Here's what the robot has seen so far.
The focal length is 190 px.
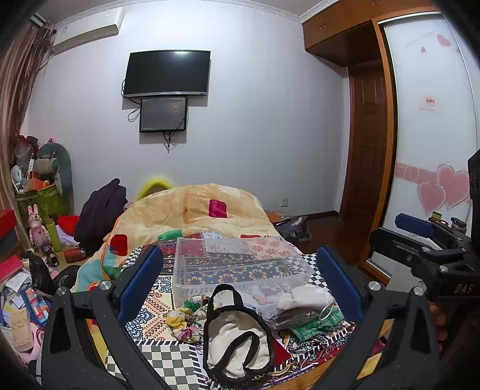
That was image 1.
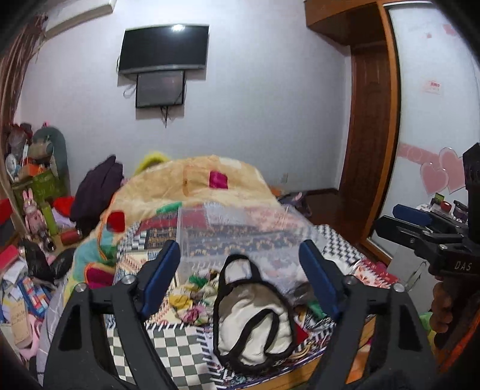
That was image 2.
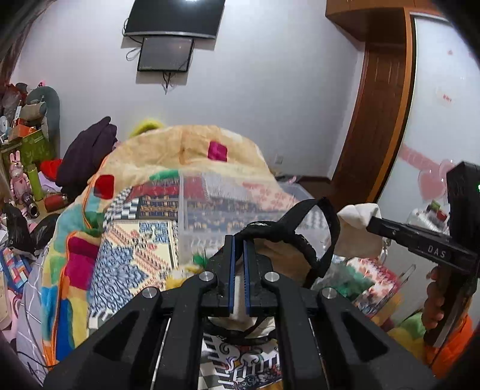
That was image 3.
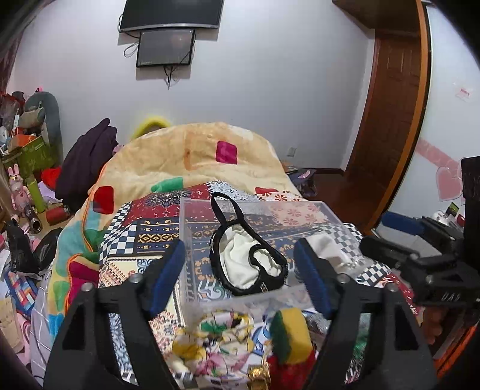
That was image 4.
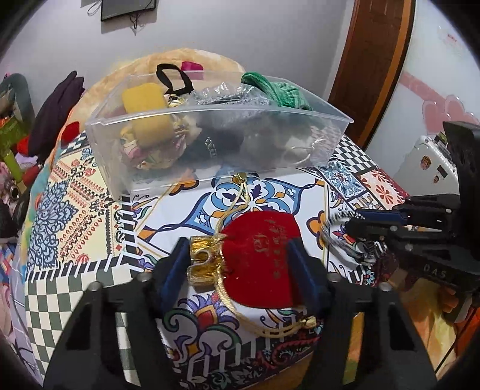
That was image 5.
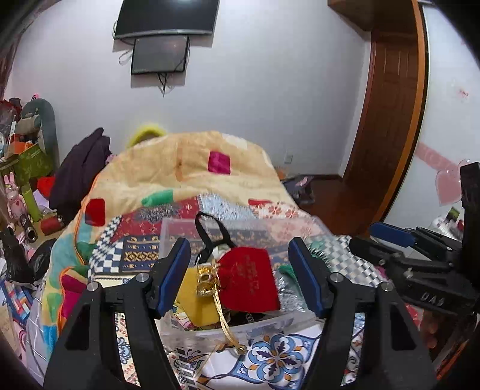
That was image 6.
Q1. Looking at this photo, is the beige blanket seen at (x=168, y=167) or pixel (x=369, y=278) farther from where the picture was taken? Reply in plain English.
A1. the beige blanket seen at (x=168, y=167)

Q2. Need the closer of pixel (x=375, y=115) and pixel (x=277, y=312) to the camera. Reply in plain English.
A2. It looks like pixel (x=277, y=312) is nearer.

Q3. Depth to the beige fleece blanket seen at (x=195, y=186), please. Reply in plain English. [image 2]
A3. Its depth is about 75.7 centimetres.

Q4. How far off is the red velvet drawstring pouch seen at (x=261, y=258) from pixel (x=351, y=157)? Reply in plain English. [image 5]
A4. About 25.6 centimetres.

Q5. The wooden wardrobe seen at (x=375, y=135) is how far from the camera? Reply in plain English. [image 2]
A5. Maybe 155.5 centimetres.

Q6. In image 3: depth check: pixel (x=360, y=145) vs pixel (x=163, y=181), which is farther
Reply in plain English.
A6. Pixel (x=360, y=145) is further away.

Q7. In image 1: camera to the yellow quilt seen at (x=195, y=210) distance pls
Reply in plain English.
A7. 79.7 centimetres, roughly.

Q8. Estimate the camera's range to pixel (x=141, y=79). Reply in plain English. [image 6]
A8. The camera is 101.0 centimetres from pixel (x=141, y=79).

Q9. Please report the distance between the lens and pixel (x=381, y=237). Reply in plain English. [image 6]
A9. That's 16.0 centimetres.

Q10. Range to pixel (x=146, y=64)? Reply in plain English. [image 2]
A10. Close to 103.5 centimetres.

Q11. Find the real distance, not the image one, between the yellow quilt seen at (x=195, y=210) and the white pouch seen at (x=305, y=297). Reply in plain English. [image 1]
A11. Close to 64.3 centimetres.

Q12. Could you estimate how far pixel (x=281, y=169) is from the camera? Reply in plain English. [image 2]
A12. Approximately 191.0 centimetres.

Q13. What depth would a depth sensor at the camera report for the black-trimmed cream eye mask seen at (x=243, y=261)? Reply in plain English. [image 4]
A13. Somewhere near 24.6 centimetres.

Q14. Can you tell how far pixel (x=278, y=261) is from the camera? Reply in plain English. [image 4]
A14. Depth: 24.2 centimetres.

